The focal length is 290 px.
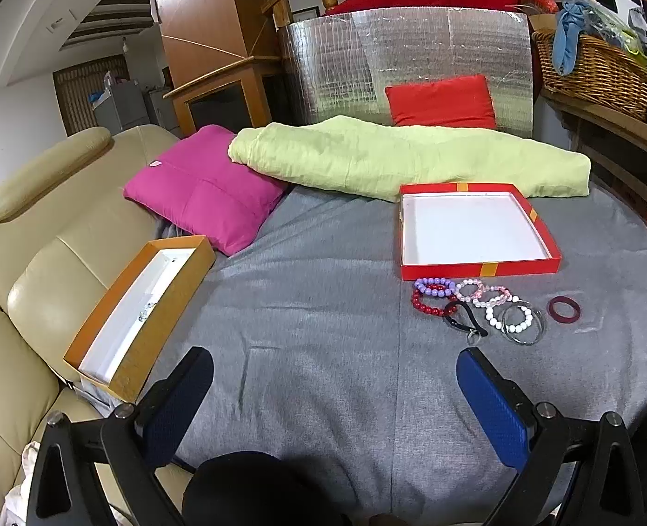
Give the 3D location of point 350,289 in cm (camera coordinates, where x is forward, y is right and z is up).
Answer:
(42.4, 4.0, -3.9)

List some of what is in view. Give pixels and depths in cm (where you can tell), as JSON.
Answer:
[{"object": "beige sofa", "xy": [41, 246]}, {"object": "orange box", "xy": [141, 311], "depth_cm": 48.5}]

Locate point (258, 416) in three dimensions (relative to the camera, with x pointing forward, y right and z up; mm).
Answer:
(301, -79, -184)

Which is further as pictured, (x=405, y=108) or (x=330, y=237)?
(x=405, y=108)

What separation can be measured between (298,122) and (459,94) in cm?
68.3

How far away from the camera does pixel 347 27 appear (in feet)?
2.687

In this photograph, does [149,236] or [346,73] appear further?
[346,73]

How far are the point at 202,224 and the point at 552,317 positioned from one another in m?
0.658

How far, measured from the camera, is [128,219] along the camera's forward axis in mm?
620

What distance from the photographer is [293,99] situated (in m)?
1.070

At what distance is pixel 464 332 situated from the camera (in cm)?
31.6

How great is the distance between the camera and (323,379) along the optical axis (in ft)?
1.046

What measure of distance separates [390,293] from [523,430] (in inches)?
13.81

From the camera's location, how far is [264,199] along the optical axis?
0.656 m

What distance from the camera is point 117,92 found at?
2765 millimetres

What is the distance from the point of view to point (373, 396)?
0.288 meters

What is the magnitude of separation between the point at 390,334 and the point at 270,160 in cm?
46.1

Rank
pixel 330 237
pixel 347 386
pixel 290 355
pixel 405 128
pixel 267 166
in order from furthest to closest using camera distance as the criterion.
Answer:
1. pixel 405 128
2. pixel 267 166
3. pixel 330 237
4. pixel 290 355
5. pixel 347 386
